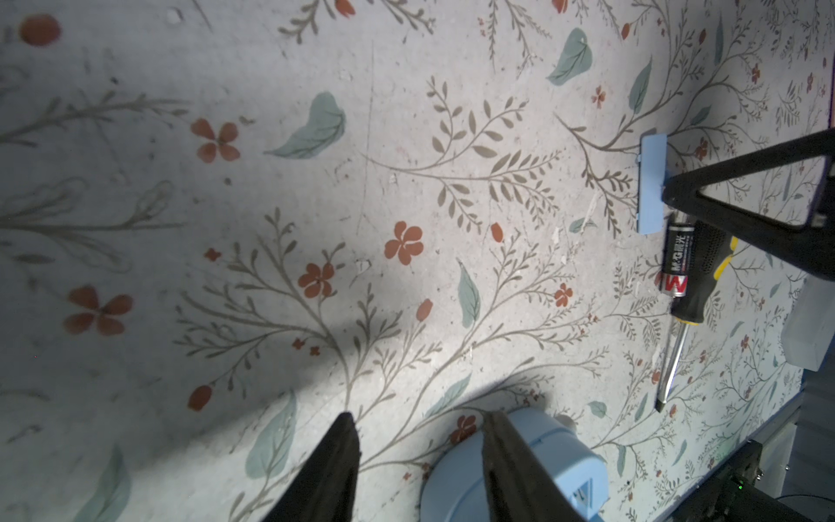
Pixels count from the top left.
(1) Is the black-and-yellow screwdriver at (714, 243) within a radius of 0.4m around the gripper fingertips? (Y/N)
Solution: Y
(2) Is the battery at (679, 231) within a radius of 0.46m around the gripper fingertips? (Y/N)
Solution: Y
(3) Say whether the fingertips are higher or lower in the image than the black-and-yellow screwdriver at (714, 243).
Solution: lower
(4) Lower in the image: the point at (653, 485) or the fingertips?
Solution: the point at (653, 485)
